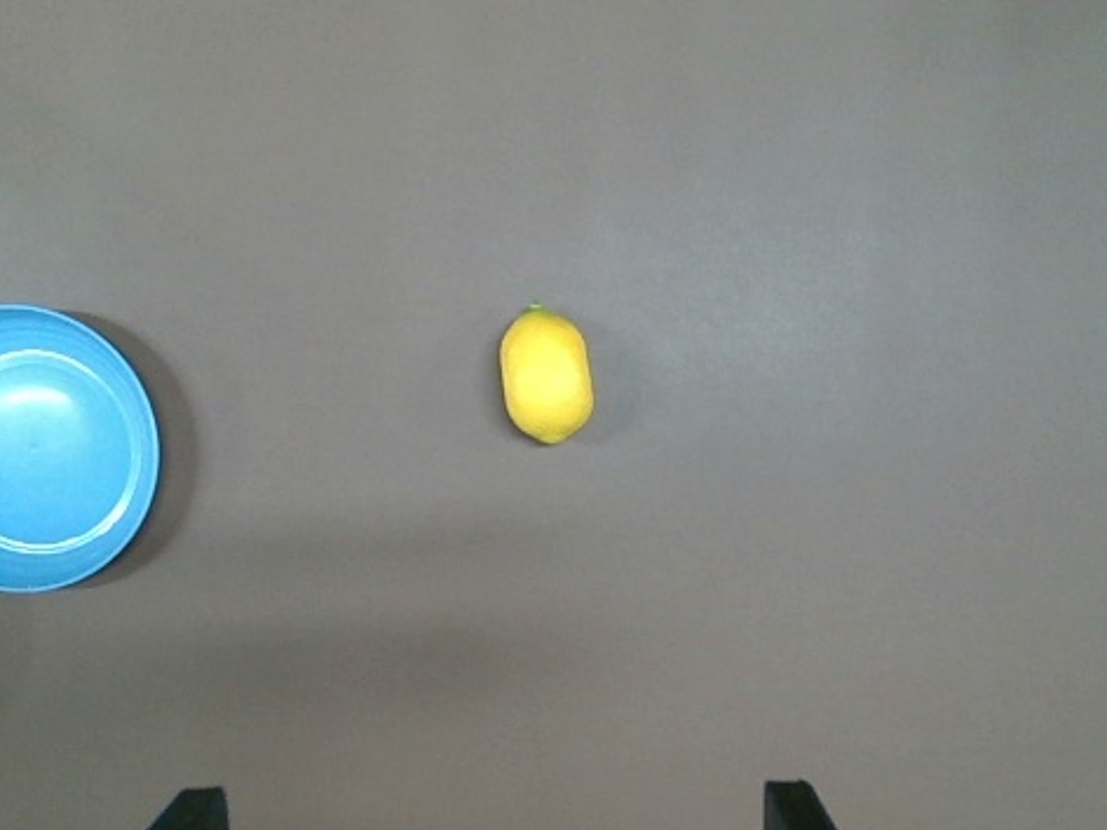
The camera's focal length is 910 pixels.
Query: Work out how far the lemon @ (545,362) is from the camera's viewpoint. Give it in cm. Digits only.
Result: 56.9
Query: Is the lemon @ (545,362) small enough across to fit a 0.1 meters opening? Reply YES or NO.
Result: YES.
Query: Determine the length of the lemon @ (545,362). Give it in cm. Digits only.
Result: 9.0
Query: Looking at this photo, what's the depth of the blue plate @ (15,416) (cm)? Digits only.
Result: 63.7
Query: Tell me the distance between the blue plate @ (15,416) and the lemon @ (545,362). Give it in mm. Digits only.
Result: 383
